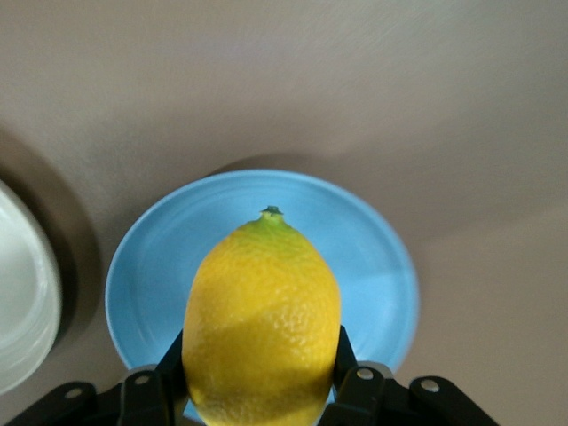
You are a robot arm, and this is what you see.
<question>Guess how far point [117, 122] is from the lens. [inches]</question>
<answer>8.1</answer>
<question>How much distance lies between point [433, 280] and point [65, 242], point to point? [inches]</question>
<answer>10.1</answer>
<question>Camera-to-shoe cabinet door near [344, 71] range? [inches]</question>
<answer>Not visible.</answer>
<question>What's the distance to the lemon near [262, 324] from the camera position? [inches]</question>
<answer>4.3</answer>
